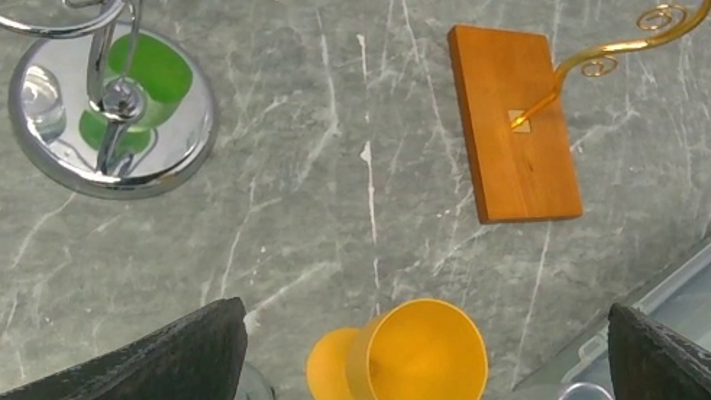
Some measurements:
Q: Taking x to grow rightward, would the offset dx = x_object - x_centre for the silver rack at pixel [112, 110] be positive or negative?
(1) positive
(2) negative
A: 2
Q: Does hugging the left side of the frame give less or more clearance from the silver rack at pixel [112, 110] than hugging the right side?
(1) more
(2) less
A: 2
